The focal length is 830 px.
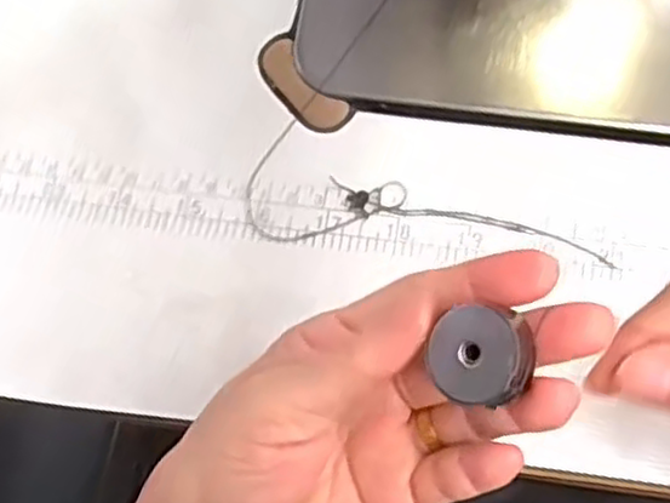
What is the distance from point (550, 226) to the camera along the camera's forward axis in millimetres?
291

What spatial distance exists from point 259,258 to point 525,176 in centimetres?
10.0

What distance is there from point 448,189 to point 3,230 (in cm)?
16.2

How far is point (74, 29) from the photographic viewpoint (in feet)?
1.094

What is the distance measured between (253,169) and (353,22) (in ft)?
0.227

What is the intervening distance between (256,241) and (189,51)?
0.268 ft

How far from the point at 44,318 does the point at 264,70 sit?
0.120m

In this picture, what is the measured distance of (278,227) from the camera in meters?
0.302

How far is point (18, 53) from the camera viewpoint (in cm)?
33.1

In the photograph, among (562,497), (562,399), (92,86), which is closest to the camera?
(562,399)

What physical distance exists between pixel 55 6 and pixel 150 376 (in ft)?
0.496

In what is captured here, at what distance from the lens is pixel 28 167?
31.9 cm

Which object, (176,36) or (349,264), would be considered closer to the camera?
(349,264)

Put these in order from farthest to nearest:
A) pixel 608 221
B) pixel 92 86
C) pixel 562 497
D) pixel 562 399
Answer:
1. pixel 562 497
2. pixel 92 86
3. pixel 608 221
4. pixel 562 399

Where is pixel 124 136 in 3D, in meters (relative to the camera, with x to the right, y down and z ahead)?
(-0.078, -0.042, 0.319)

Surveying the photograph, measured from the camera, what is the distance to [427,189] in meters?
0.299

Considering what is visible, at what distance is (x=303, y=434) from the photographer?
0.221m

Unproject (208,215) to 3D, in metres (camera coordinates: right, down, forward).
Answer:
(-0.045, -0.013, 0.307)

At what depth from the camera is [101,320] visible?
0.301 metres

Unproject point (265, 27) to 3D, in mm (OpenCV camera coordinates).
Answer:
(-26, -86, 326)

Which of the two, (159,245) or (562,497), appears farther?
(562,497)

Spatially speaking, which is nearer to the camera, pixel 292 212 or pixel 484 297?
pixel 484 297

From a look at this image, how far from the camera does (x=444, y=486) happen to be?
230mm
